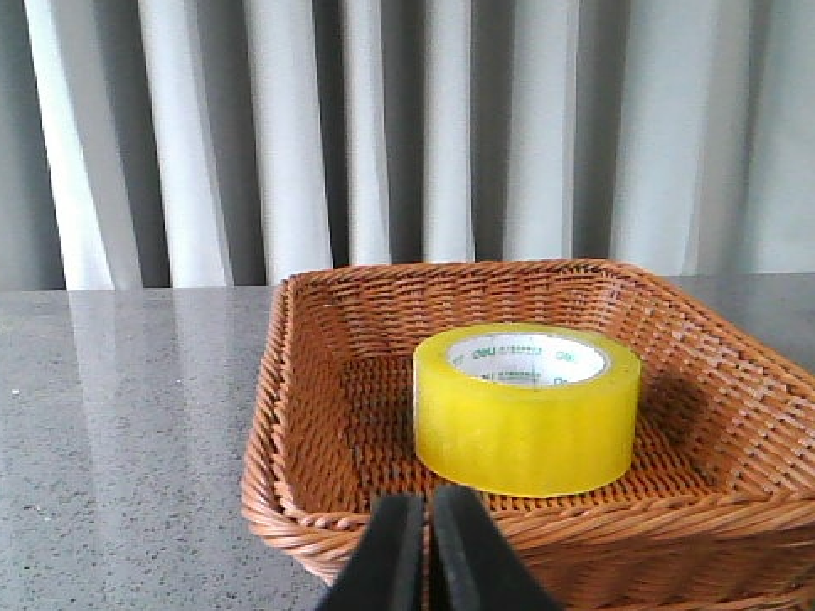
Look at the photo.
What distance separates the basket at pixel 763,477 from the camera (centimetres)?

36.2 centimetres

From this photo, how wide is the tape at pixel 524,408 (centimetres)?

10.3 centimetres

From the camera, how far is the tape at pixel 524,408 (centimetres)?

35.8 centimetres

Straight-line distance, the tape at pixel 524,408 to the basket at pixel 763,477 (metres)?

0.109 metres

